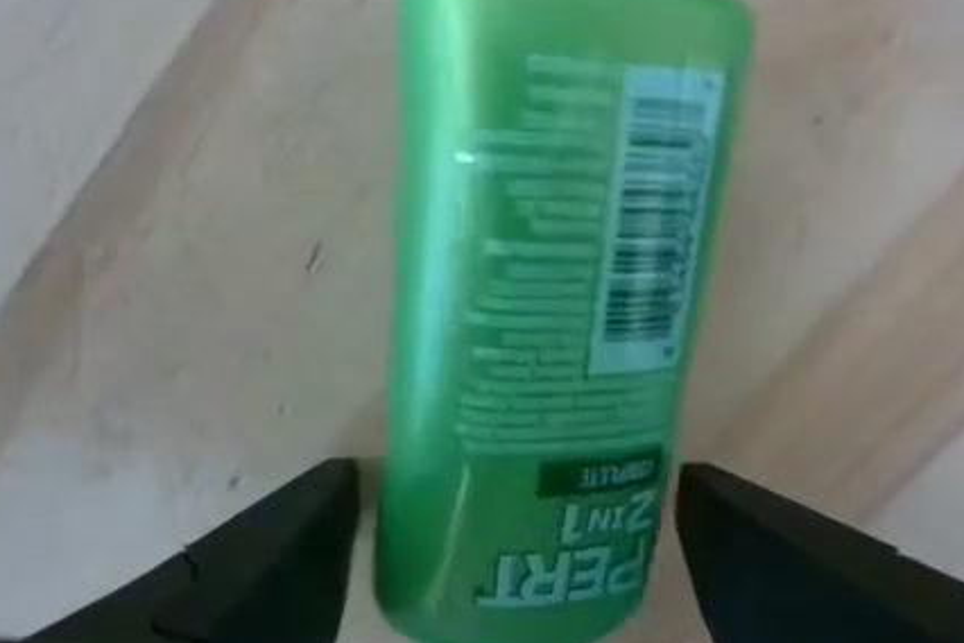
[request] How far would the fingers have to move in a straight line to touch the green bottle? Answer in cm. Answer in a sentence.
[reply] The green bottle lies roughly 4 cm from the fingertips.
